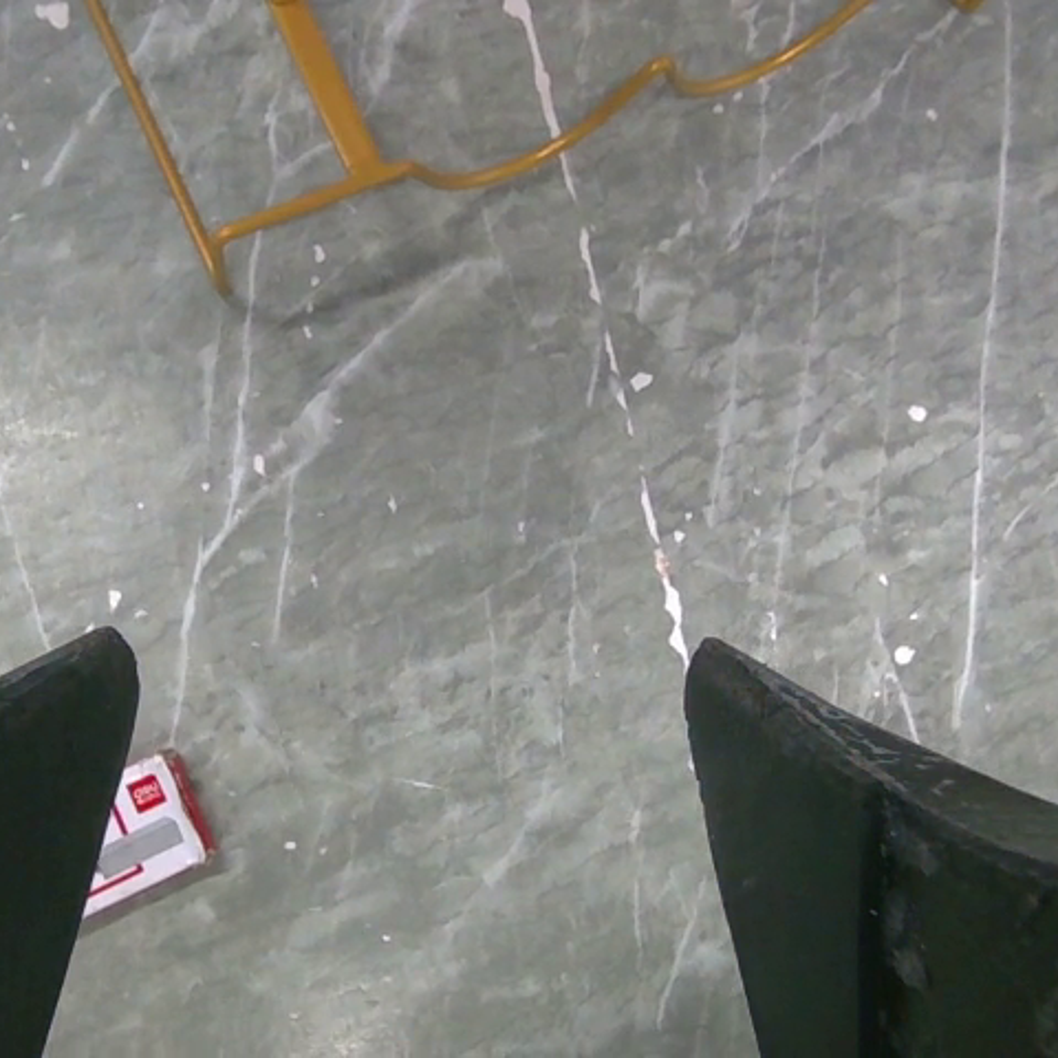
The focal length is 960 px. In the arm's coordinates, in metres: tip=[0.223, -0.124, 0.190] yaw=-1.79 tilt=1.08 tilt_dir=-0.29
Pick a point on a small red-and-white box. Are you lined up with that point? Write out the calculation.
Small red-and-white box: at (159, 847)
Where the gripper would land if lowered straight down: (357, 684)
Gap right in the picture ≈ -0.061 m
Gap up in the picture ≈ -0.052 m
Picture right, in the arm's axes = (cos(yaw), sin(yaw)) = (cos(-1.79), sin(-1.79)) = (-0.217, -0.976)
Picture up, in the arm's axes = (-sin(yaw), cos(yaw)) = (0.976, -0.217)
Move = gap right · picture right + gap up · picture up = -0.061 · (-0.217, -0.976) + (-0.052) · (0.976, -0.217) = (-0.038, 0.071) m
Goal = tip + move = (0.223, -0.124) + (-0.038, 0.071) = (0.185, -0.053) m
Length of the move = √((-0.038)² + 0.071²) = 0.081 m
Lined up (within 0.02 m)? 0.081 ≥ 0.02, so no
